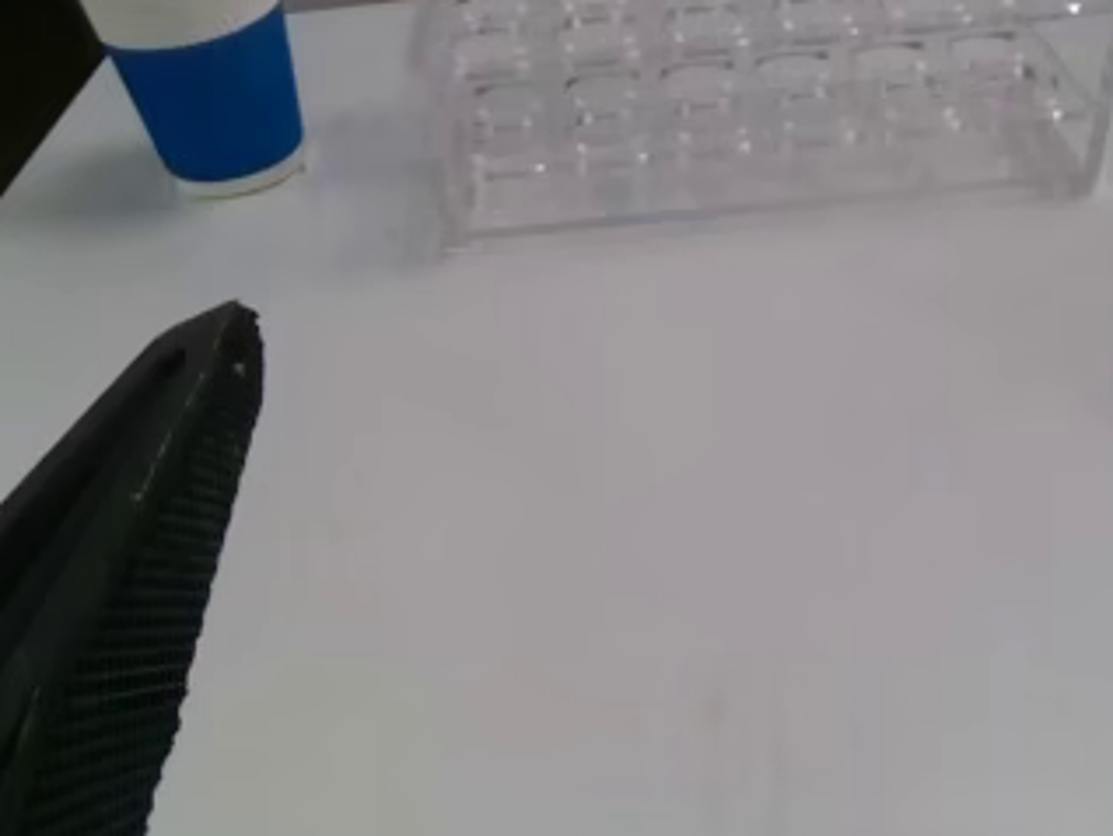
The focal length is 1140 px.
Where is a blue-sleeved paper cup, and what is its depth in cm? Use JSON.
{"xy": [197, 36], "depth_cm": 41.6}
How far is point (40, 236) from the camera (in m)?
0.458
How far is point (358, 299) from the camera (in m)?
0.400
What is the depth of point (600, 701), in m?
0.267
